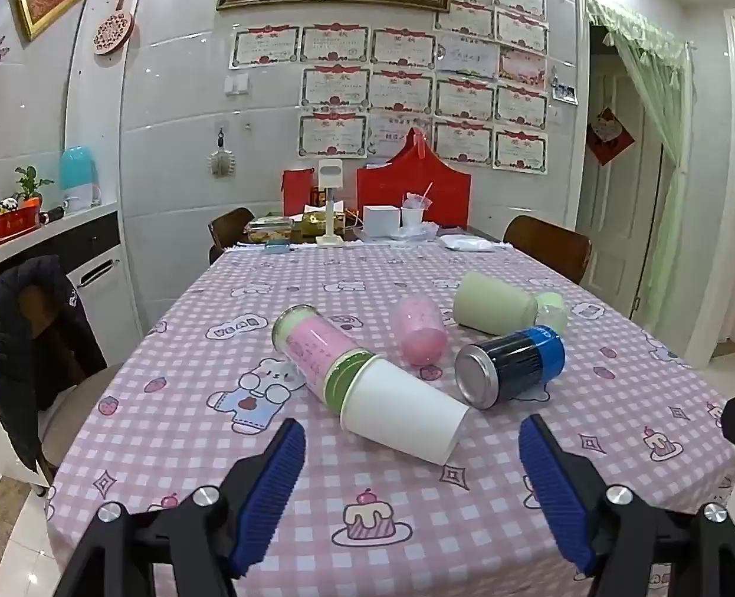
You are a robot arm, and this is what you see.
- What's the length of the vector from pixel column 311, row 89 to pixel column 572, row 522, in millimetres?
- 1541 millimeters
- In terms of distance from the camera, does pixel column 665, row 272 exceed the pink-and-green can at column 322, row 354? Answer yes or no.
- yes
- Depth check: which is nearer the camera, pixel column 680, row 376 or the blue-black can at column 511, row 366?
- the blue-black can at column 511, row 366
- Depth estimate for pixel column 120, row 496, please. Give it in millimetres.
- 217 millimeters
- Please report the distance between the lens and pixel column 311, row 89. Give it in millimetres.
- 1285 millimeters
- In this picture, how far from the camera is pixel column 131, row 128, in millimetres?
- 1225 millimeters
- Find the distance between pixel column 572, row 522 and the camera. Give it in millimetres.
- 62 millimeters
